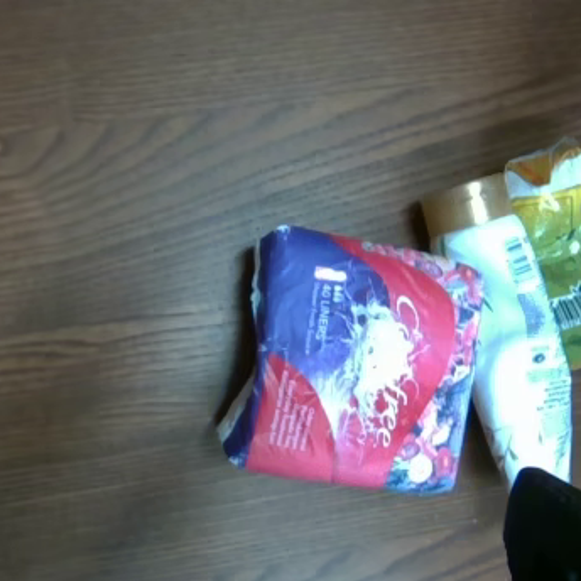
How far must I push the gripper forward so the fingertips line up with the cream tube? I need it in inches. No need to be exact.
9

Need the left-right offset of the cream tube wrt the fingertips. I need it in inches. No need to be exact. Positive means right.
+6

